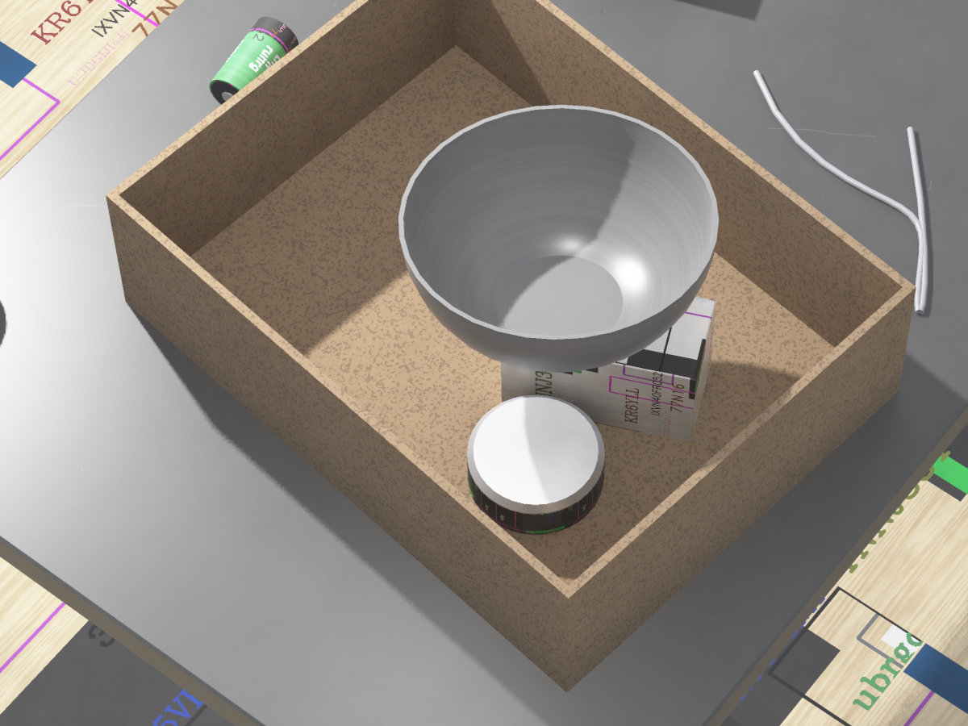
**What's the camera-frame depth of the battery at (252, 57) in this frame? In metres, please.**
2.3 meters

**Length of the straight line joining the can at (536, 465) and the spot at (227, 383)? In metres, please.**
0.2 meters

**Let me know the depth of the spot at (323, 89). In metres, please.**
2.2 meters

